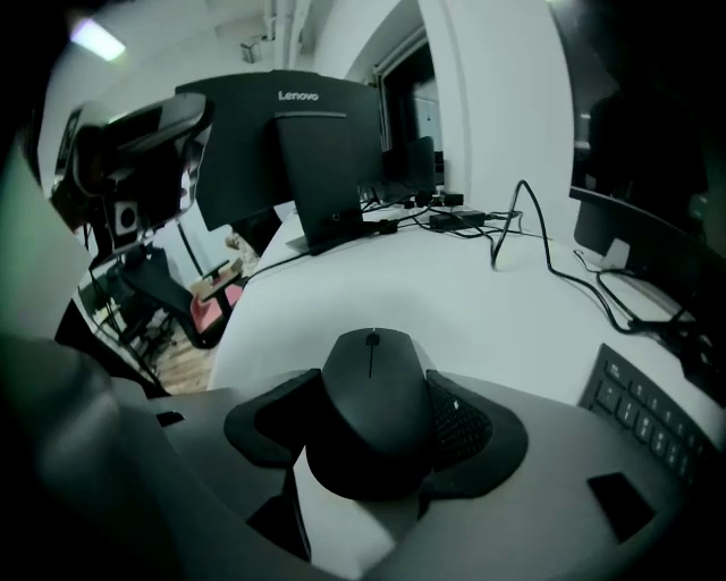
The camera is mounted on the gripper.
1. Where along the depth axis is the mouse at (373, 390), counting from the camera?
approx. 7.6 cm
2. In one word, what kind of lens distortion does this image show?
Fisheye
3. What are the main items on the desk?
Mouse, keyboard, monitors and cables.
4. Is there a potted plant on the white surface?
No, there isn't.
